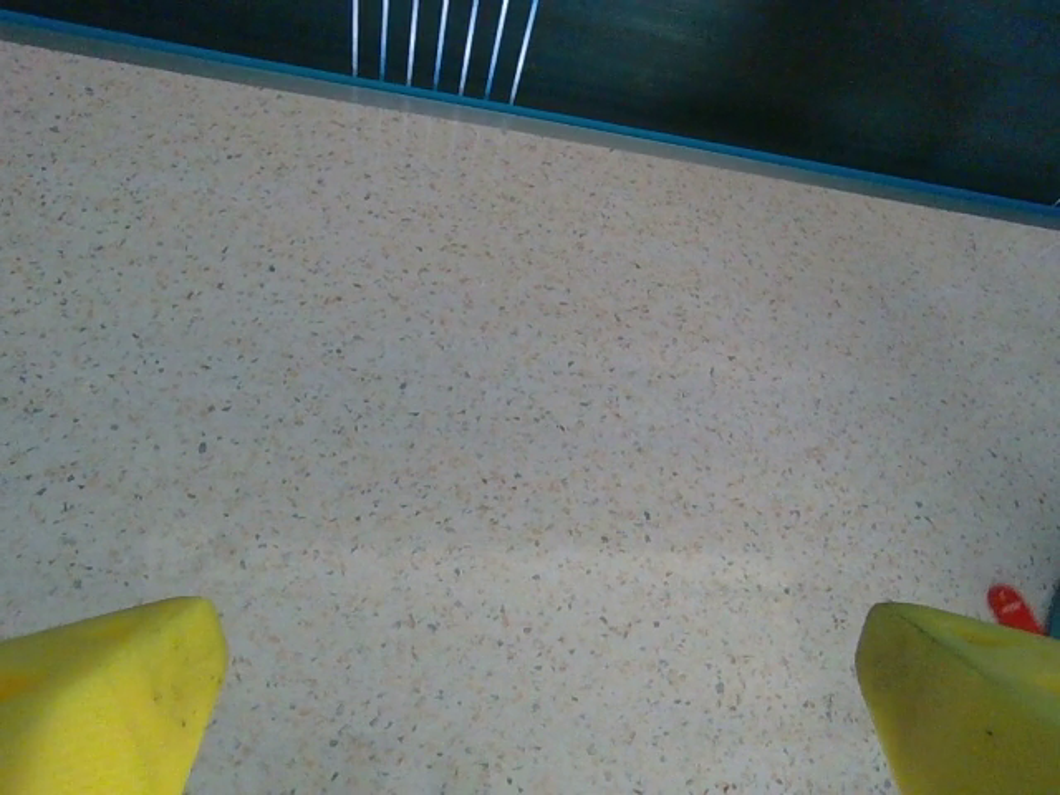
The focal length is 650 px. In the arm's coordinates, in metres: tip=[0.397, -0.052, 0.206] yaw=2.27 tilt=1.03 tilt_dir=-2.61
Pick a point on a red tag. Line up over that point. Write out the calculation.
Red tag: at (1006, 603)
Where the gripper would land: (413, 724)
Gap right in the image ≈ 0.312 m
Gap up in the image ≈ 0.065 m
Image right, in the arm's axes = (cos(yaw), sin(yaw)) = (cos(2.27), sin(2.27)) = (-0.644, 0.765)
Image up, in the arm's axes = (-sin(yaw), cos(yaw)) = (-0.765, -0.644)
Move = gap right * image right + gap up * image up = 0.312 * (-0.644, 0.765) + 0.065 * (-0.765, -0.644) = (-0.251, 0.197) m
Target = tip + move = (0.397, -0.052) + (-0.251, 0.197) = (0.146, 0.145) m
Length of the move = sqrt((-0.251)^2 + 0.197^2) = 0.319 m
Lined up before the move (within 0.02 m)? 0.319 >= 0.02, so no
